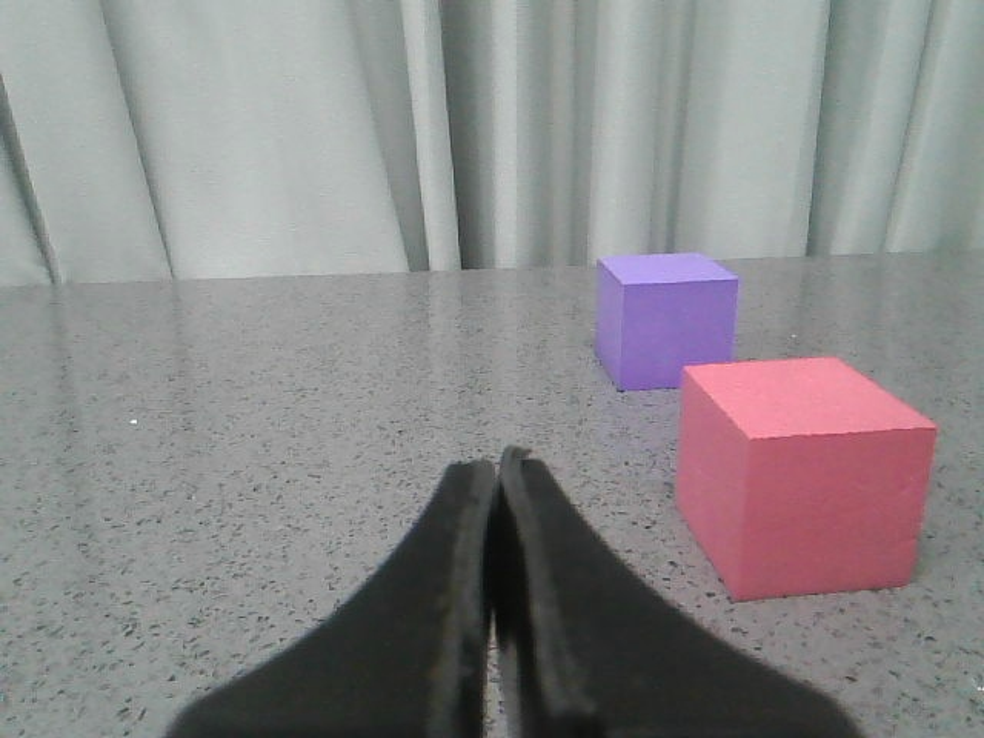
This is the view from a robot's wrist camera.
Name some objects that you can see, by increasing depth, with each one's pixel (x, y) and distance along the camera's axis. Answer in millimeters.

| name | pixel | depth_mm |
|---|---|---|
| red cube | [801, 475] | 232 |
| purple cube | [663, 314] | 391 |
| white curtain | [146, 139] | 614 |

